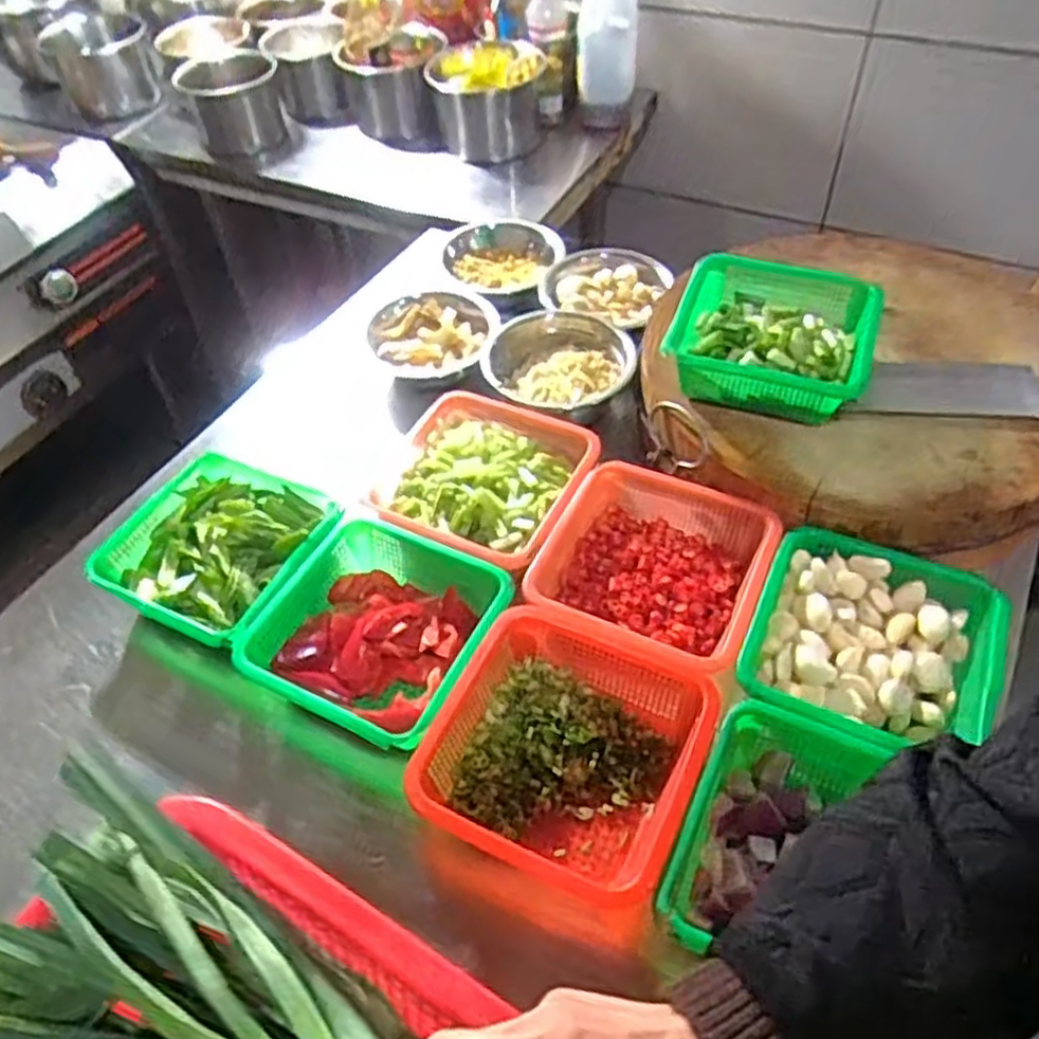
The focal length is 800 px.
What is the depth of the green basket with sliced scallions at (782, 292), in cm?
74.5
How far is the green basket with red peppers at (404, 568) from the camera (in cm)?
65.3
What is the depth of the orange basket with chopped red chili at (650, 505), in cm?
68.4
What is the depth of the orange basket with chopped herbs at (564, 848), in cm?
58.7
